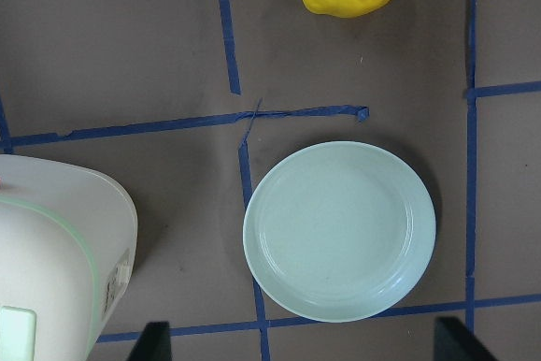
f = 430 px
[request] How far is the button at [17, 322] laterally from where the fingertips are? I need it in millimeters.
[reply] left by 183 millimeters
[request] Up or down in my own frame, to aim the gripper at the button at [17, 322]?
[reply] down
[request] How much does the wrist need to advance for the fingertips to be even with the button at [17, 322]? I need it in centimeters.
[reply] 12.9 centimeters
